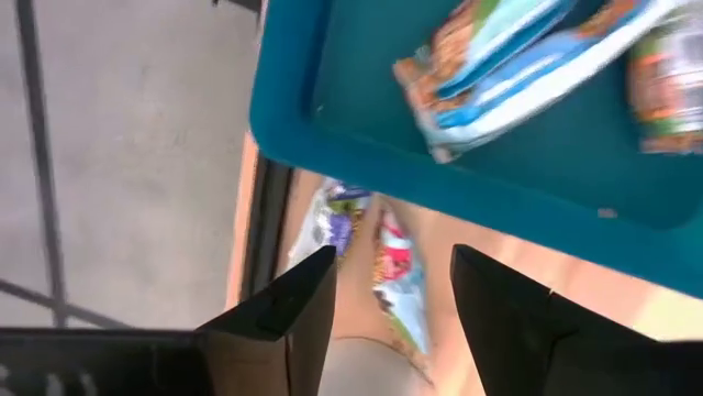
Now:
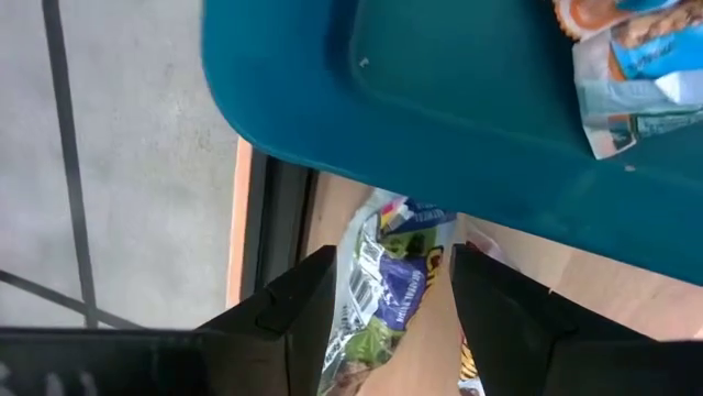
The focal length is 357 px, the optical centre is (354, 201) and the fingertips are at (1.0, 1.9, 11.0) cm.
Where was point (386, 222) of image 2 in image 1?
[331, 196]
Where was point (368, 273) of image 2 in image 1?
[323, 226]
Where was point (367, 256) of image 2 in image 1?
[322, 216]
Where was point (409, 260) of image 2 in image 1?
[344, 214]
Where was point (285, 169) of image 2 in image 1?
[276, 174]
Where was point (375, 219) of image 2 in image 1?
[325, 194]
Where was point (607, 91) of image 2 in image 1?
[435, 132]
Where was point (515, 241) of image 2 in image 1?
[404, 208]
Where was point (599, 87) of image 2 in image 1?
[431, 129]
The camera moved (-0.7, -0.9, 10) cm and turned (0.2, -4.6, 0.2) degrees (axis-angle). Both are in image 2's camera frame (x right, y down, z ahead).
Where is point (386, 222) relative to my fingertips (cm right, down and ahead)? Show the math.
Same point in image 1: (331, 196)
Lens distortion: small
Corrected for the turn = (331, 196) rotated by (-0.2, 4.6, -0.2) degrees = (360, 197)
Disparity in x = 360 - 386 = -26 px
Pixels from centre = 360 - 354 = 6 px
Depth = (focal length * move right - pixels from centre * move ahead) / disparity = (357 * (-0.7) - 6 * 10) / (-26) = (-249.9 - 60) / (-26) = -309.9 / (-26) = 11.9 cm
Right of the camera = (x - centre x) * depth / focal length = (386 - 354) * 11.9 / 357 = 1.1 cm
Down from the camera = (y - centre y) * depth / focal length = (222 - 201) * 11.9 / 357 = 0.7 cm
Offset = (right, down, depth) - fingertips = (1.1, 0.7, 11.9) - (1.0, 1.9, 11.0) = (0.1, -1.2, 0.9) cm
Between the fingers? maybe
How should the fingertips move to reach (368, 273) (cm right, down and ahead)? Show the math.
Same point in image 1: (323, 226)
Lens distortion: small
Corrected for the turn = (323, 226) rotated by (-0.2, 4.6, -0.2) degrees = (352, 227)
Disparity in y = 227 - 273 = -46 px
Pixels from centre = 227 - 201 = 26 px
Depth = (focal length * move down - pixels from centre * move ahead) / disparity = (357 * (-0.9) - 26 * 10) / (-46) = (-321.3 - 260) / (-46) = -581.3 / (-46) = 12.6 cm
Right of the camera = (x - centre x) * depth / focal length = (368 - 354) * 12.6 / 357 = 0.5 cm
Down from the camera = (y - centre y) * depth / focal length = (273 - 201) * 12.6 / 357 = 2.5 cm
Offset = (right, down, depth) - fingertips = (0.5, 2.5, 12.6) - (1.0, 1.9, 11.0) = (-0.5, 0.6, 1.6) cm
Between the fingers? maybe
